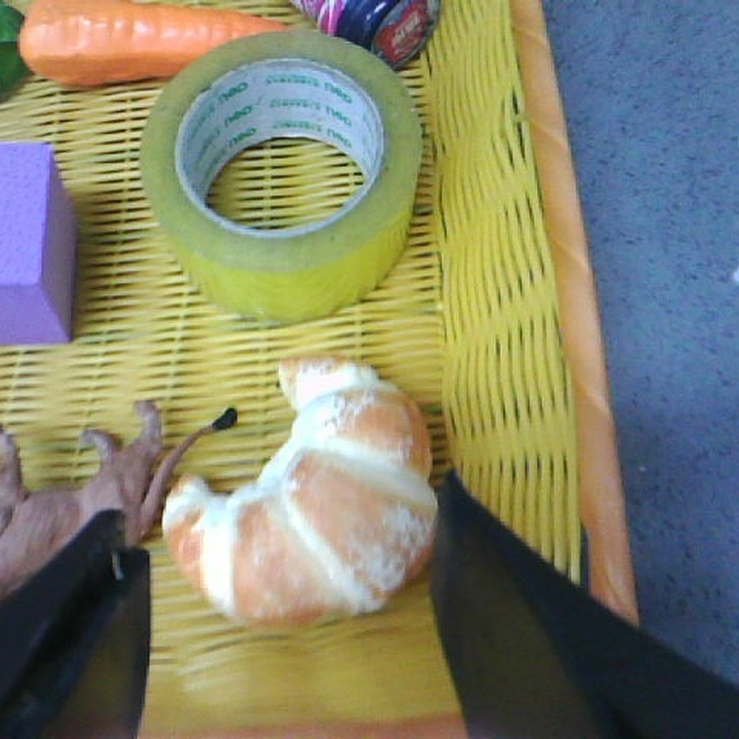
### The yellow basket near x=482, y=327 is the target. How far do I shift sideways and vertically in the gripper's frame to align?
Move the gripper 0.076 m right and 0.022 m down.

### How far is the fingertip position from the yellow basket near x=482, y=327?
Estimated at 0.194 m.

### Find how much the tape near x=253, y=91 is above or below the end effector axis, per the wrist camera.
0.061 m up in the tool frame.

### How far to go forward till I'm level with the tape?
Around 0.243 m to go.

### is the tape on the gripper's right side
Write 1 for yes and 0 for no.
0

